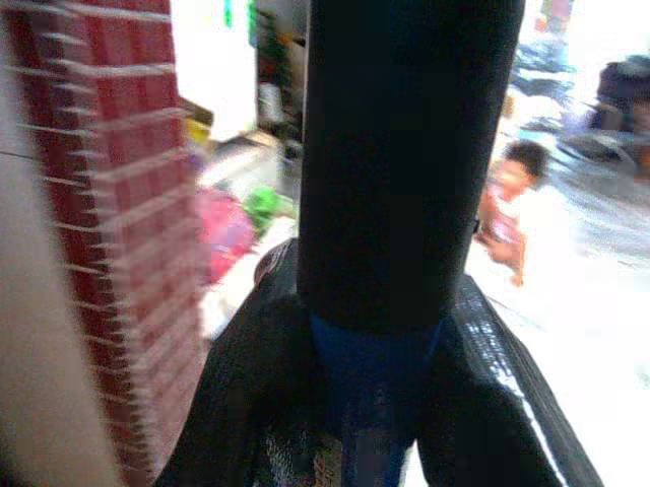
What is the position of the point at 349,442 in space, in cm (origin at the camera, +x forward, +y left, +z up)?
(6.8, -0.4, -3.4)

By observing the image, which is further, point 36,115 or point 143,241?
point 143,241

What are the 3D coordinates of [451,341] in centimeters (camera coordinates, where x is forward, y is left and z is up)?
(6.1, -1.9, -1.5)

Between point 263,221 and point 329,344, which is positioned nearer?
point 329,344

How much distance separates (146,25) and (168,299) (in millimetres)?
322

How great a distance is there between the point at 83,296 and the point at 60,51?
262mm

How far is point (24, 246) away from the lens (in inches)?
18.18

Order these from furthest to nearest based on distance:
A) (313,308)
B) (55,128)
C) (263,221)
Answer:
(263,221)
(55,128)
(313,308)

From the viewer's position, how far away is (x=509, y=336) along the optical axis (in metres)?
0.064

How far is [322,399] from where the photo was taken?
6.3 cm

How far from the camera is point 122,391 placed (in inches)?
20.76

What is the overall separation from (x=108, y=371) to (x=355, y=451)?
0.544m

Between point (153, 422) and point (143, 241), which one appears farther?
point (153, 422)

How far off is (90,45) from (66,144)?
90mm

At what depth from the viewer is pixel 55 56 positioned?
33.5 cm

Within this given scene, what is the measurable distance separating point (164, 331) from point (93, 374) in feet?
0.335

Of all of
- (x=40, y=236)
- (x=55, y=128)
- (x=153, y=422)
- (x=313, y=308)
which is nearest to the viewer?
(x=313, y=308)

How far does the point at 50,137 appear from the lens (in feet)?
1.240

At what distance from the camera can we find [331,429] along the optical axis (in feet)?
0.223

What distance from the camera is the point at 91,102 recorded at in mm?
363

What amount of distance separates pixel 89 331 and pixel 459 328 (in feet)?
1.748

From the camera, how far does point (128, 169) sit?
0.423 metres

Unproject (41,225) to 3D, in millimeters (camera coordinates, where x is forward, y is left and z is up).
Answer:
(438, 298, 13)
